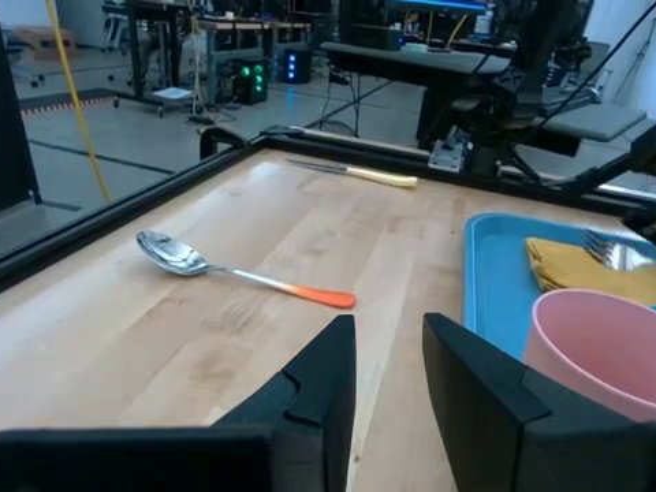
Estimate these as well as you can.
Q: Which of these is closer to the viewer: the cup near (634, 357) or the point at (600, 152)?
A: the cup near (634, 357)
